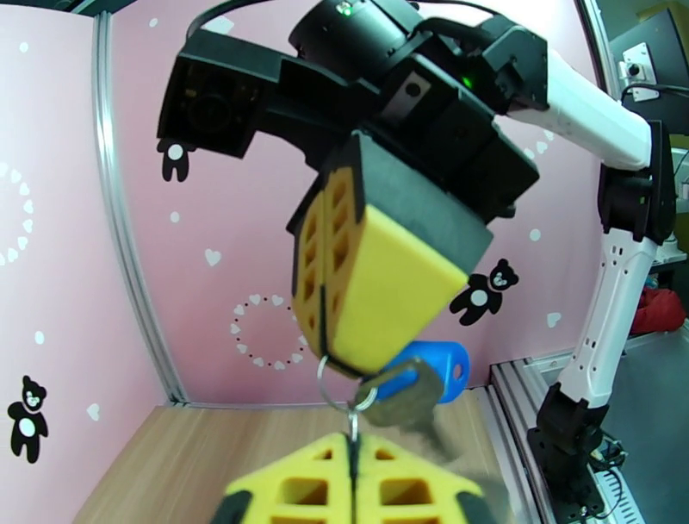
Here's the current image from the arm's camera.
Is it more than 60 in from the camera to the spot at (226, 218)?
Nope
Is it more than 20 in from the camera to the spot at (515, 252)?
Yep
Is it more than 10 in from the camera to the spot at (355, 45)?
Nope
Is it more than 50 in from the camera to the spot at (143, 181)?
Nope
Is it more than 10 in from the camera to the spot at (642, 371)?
Yep
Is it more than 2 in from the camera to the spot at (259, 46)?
Yep
